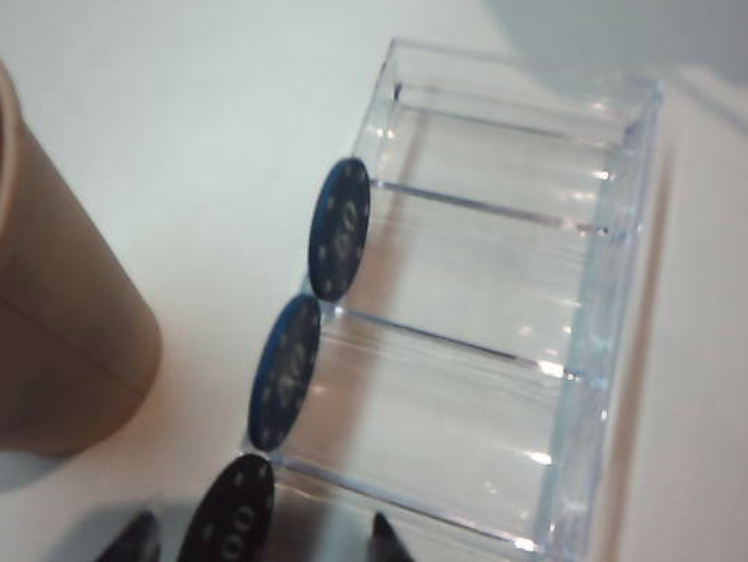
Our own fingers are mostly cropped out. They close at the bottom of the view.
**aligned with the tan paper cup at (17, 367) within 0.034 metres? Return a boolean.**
False

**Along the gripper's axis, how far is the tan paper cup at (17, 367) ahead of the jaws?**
Approximately 0.026 metres.

